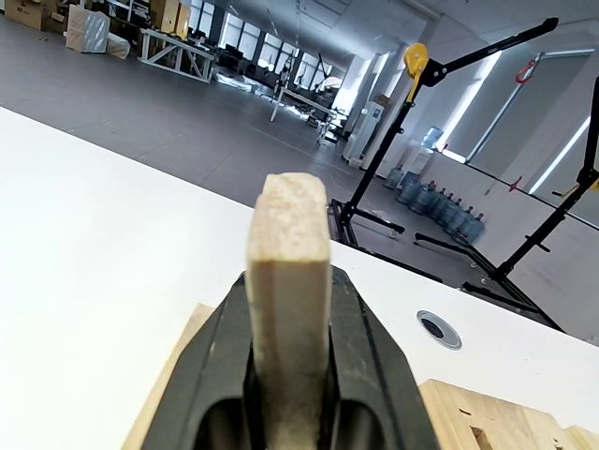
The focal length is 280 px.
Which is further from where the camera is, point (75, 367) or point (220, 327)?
point (75, 367)

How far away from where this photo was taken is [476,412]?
8.55 inches

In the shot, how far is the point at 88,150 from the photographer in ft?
1.17

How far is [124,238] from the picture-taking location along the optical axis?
25.7 centimetres

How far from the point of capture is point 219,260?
287mm

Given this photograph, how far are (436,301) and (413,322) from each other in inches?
3.80

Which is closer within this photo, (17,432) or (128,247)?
(17,432)

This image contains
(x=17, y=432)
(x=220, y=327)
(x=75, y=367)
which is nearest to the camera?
(x=220, y=327)

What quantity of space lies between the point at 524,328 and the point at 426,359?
0.950 ft

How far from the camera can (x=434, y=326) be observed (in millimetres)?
350

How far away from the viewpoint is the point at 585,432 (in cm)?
25.6

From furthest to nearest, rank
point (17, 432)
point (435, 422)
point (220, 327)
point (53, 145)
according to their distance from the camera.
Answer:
1. point (53, 145)
2. point (435, 422)
3. point (17, 432)
4. point (220, 327)

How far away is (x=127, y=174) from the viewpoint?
0.35 meters

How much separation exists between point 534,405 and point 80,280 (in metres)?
0.45

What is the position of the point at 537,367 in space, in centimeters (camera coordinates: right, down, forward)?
(31.2, 16.0, 37.1)

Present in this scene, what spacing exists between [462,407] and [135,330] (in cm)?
24.4

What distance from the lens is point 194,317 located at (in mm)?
202

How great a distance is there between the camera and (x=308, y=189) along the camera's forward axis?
64mm

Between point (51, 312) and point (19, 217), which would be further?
point (19, 217)

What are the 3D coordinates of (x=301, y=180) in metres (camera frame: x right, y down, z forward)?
(0.001, -0.015, 0.066)

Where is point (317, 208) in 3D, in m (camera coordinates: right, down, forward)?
(0.004, -0.008, 0.060)

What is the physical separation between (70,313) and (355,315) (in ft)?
0.65

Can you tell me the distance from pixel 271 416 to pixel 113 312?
18.0 cm
